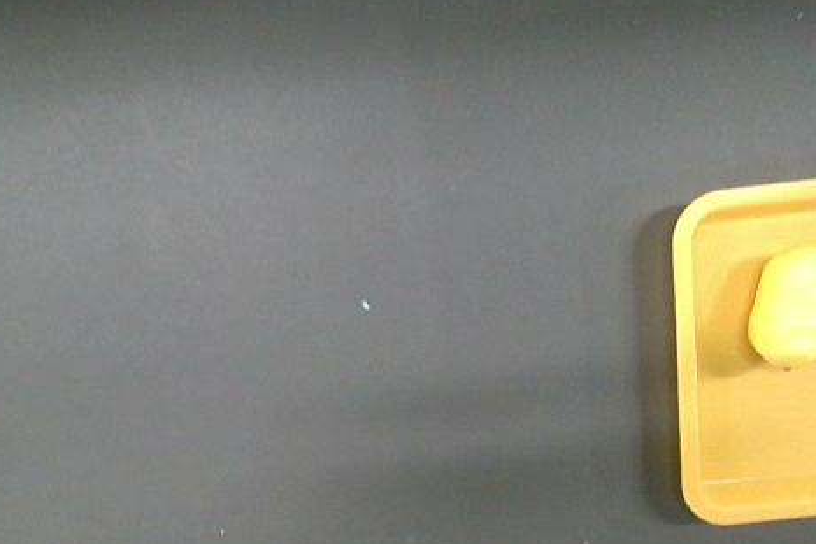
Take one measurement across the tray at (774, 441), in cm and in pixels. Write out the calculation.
Actual size ≈ 26.2 cm
Edges: (773, 185), (773, 518)
Size in pixels = 518 - 185 = 333 px
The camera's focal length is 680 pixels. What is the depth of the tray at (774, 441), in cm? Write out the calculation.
Depth = focal length · actual size / size in pixels = 680 · 26.2 / 333 = 53.5 cm
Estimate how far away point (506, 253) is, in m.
0.539
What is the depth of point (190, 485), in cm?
57.1
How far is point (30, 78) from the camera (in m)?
0.527
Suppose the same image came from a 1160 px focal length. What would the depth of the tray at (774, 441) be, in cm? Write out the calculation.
Depth = focal length · actual size / size in pixels = 1160 · 26.2 / 333 = 91.3 cm
